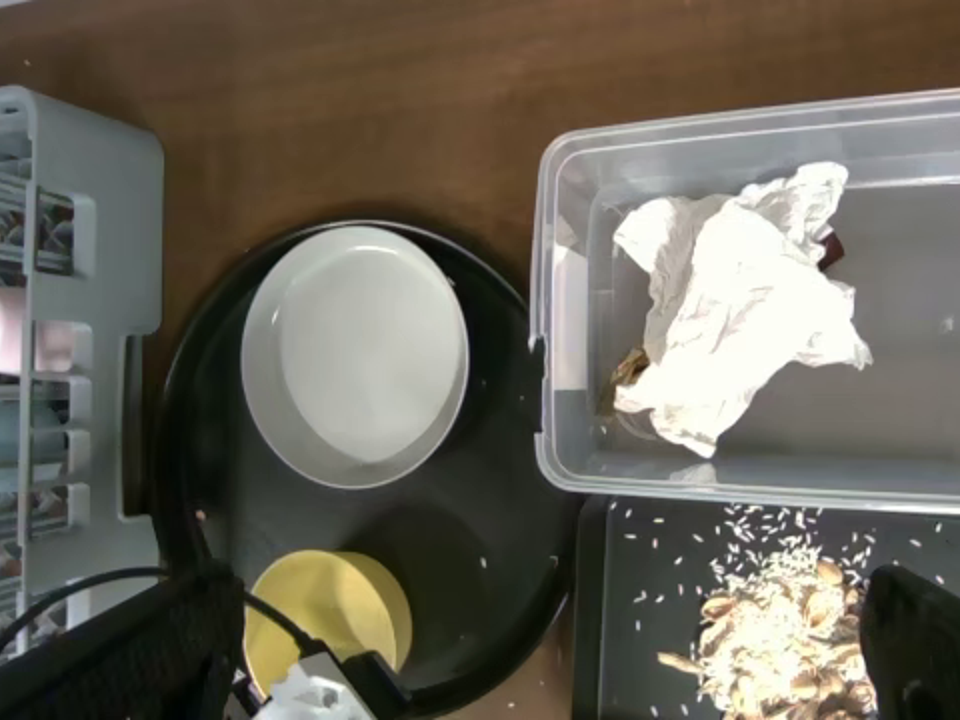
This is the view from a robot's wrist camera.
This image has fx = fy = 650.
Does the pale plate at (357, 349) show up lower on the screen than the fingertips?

No.

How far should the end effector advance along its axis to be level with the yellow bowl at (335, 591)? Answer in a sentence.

Measured along the approach axis, the fingertips are short of the yellow bowl by 0.287 meters.

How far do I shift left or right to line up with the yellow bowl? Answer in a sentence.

For the fingers to line up with the yellow bowl, the hand should shift 0.158 meters left.

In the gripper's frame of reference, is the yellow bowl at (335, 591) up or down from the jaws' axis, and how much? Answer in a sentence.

In the gripper frame, the vertical correction needed to align with the yellow bowl at (335, 591) is 0.280 meters down.

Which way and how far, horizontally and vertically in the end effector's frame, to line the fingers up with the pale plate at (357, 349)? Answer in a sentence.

Aligning the claw with the pale plate at (357, 349) in the gripper's frame takes 0.145 meters left and 0.123 meters down.

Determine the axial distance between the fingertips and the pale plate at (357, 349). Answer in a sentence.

The approach depth from the fingertips to the pale plate at (357, 349) is about 0.370 meters.

